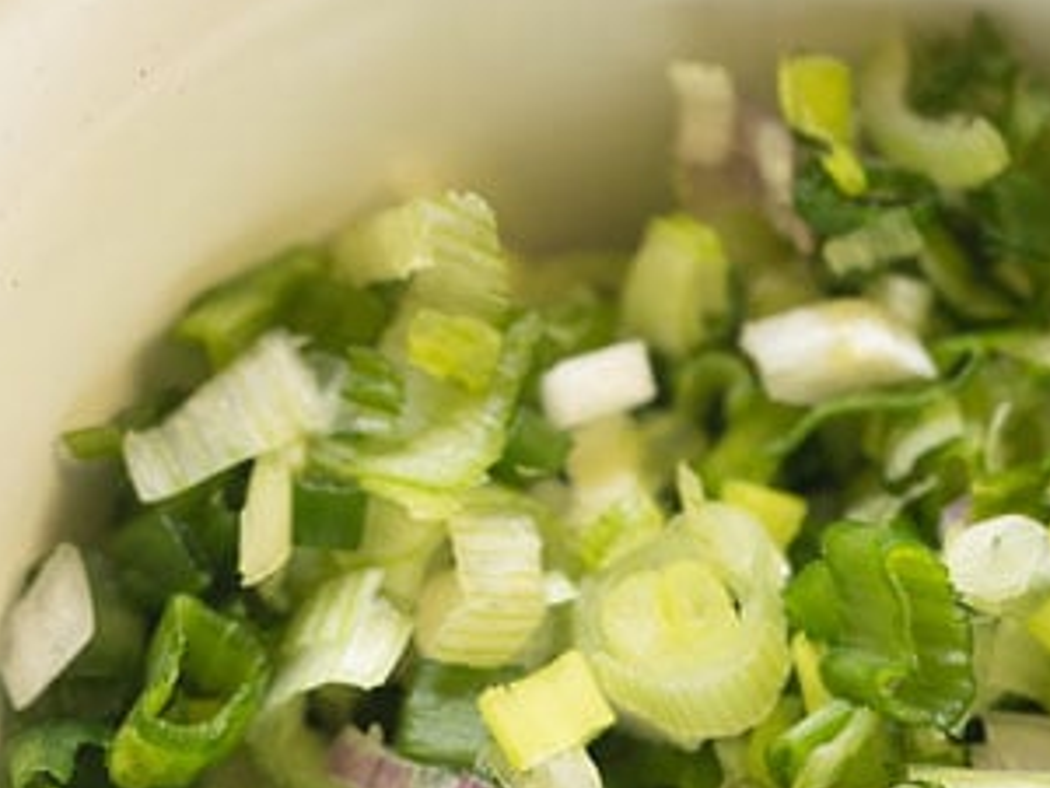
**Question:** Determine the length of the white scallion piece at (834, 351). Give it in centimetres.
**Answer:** 1.2 centimeters

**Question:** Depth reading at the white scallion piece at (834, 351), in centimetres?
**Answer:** 27.4 centimeters

